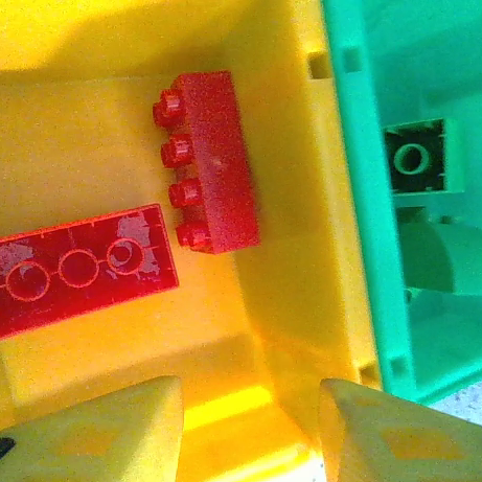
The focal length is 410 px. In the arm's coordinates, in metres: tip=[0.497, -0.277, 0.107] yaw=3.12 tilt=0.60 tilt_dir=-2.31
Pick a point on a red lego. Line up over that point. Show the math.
Red lego: at (206, 154)
Going straight down, the gripper lands at: (168, 326)
Offset right in the image ≈ 0.007 m
Offset up in the image ≈ 0.067 m
Image right, in the arm's axes = (cos(yaw), sin(yaw)) = (cos(3.12), sin(3.12)) = (-1.000, 0.022)
Image up, in the arm's axes = (-sin(yaw), cos(yaw)) = (-0.022, -1.000)
Move = offset right * image right + offset up * image up = 0.007 * (-1.000, 0.022) + 0.067 * (-0.022, -1.000) = (-0.008, -0.067) m
New position = tip + move = (0.497, -0.277) + (-0.008, -0.067) = (0.489, -0.344) m
Distance to move = sqrt((-0.008)^2 + (-0.067)^2) = 0.067 m
Lined up before the move (within 0.02 m)? 0.067 >= 0.02, so no
